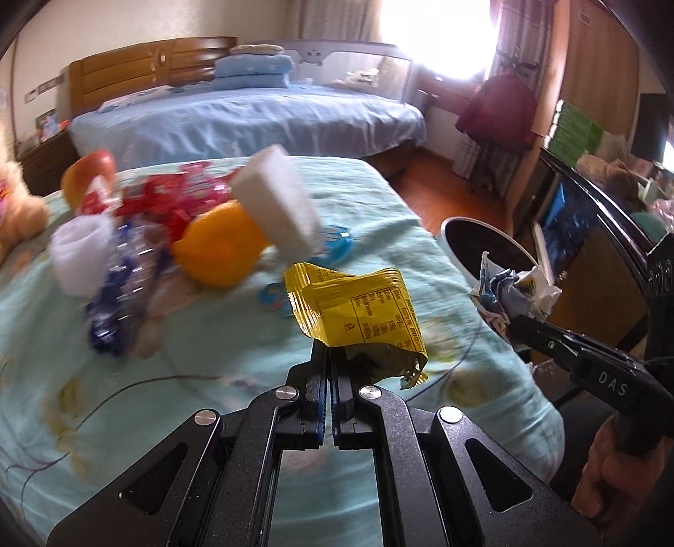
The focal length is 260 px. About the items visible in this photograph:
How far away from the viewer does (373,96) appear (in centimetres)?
149.7

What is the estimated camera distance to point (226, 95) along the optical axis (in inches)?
39.07

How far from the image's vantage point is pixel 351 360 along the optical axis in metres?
0.101

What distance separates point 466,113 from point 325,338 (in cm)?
233.1

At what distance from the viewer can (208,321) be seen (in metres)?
0.163

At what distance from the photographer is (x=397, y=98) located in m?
1.501

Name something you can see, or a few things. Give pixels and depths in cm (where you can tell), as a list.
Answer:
- bench [371, 202]: 30.9 cm
- wooden headboard [143, 67]
- glaring bright window [438, 38]

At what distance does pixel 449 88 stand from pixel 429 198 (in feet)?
4.640

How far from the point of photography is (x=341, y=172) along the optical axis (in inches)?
14.34

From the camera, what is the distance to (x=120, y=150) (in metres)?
0.364

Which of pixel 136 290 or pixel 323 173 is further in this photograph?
pixel 323 173

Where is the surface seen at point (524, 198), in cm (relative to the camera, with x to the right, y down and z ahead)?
(120.6, -47.2, 116.7)

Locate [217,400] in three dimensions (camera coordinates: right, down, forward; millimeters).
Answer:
(-60, 70, 126)

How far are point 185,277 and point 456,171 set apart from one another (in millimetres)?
2526

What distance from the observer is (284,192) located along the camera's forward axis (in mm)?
154

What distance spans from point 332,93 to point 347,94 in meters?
0.109

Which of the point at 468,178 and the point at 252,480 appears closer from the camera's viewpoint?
the point at 252,480
